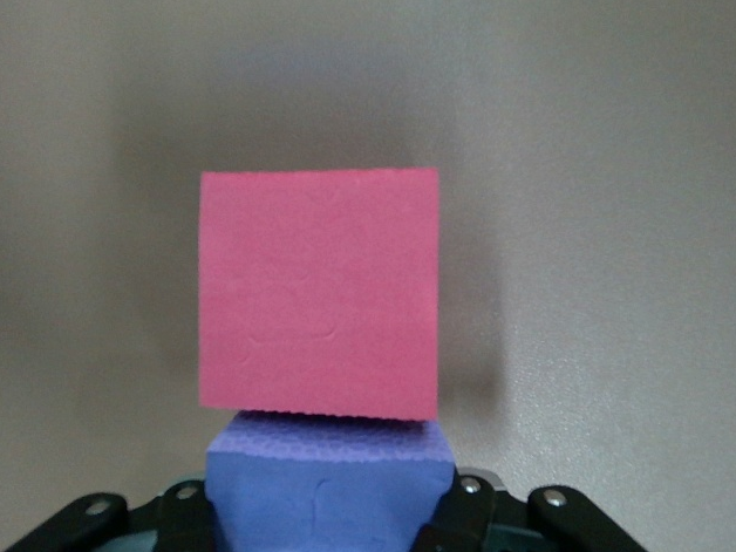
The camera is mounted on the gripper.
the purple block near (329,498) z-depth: 10.4 centimeters.
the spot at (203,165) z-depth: 17.4 centimeters.
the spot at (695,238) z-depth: 15.0 centimeters.
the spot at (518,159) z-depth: 15.8 centimeters.
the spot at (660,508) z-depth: 15.1 centimeters.
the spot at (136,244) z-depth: 17.8 centimeters.
